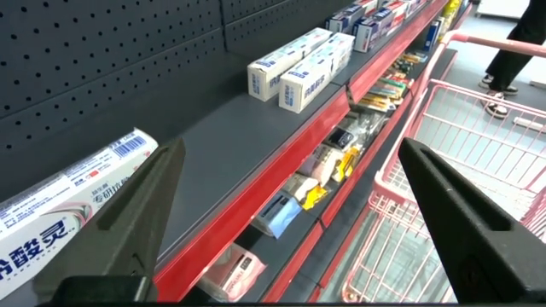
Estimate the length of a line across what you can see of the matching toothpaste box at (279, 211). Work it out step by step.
Physical size ≈ 12.9 cm
Endpoints: (262, 232), (292, 196)
Size in pixels = √((292 - 262)² + (232 - 196)²) = 47 px
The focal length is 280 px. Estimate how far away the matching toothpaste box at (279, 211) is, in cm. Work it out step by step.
Distance = focal length · physical size / size in pixels = 280 · 12.9 / 47 = 76.9 cm
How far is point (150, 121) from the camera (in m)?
0.441
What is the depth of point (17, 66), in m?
0.367
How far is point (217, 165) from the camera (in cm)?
35.6
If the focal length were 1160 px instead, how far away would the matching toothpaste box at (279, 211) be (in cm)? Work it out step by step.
Distance = focal length · physical size / size in pixels = 1160 · 12.9 / 47 = 318.4 cm
